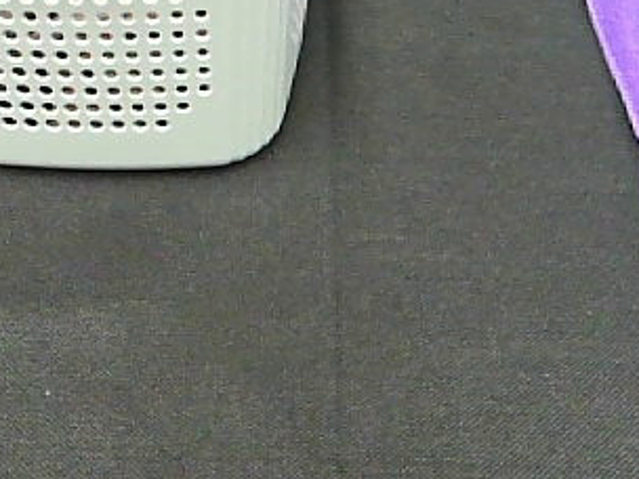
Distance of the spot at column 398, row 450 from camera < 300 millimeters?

Nope.

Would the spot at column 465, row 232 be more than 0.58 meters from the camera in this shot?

Nope.

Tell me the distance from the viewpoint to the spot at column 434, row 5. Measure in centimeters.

It's 54.1 centimeters away.

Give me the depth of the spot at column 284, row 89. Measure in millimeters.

The depth is 447 millimeters.

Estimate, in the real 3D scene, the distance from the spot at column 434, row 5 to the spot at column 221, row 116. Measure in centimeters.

Somewhere around 16.3 centimeters.

